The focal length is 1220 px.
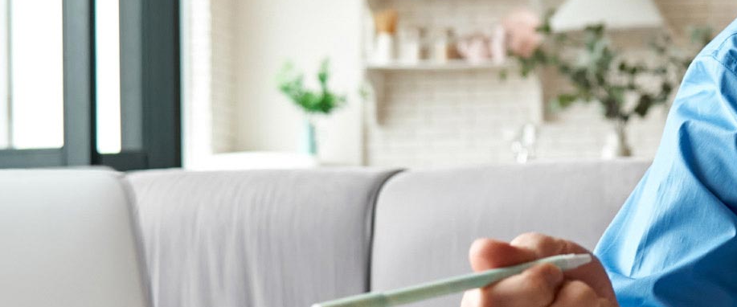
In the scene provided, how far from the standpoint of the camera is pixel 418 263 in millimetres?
1488

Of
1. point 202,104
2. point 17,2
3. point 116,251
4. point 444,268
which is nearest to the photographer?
point 116,251

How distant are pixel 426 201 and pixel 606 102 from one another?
3.22 metres

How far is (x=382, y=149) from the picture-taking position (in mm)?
7986

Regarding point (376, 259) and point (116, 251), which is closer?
point (116, 251)

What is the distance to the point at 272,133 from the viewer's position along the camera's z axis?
26.1 ft

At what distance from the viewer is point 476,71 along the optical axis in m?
7.87

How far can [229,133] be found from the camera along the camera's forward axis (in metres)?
7.91

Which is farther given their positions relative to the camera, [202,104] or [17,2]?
[202,104]

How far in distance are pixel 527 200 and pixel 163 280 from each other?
1.53ft

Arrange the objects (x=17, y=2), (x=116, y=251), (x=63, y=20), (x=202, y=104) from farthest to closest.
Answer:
(x=202, y=104) → (x=17, y=2) → (x=63, y=20) → (x=116, y=251)

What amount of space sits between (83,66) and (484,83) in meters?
5.26

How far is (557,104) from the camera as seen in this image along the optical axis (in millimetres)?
5255

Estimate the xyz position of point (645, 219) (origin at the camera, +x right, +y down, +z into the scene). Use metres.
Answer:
(0.22, 0.05, 0.96)

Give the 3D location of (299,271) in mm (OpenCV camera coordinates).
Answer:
(-86, 146, 1524)

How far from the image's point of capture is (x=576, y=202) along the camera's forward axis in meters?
1.45

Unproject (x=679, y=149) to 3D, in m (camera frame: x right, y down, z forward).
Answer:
(0.25, 0.00, 0.98)

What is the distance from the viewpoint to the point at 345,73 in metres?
7.91

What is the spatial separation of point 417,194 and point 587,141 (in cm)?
633

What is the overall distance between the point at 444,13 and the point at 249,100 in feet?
4.58

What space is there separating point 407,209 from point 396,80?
652 centimetres

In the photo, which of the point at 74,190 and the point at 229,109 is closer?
the point at 74,190

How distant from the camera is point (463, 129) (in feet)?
25.9
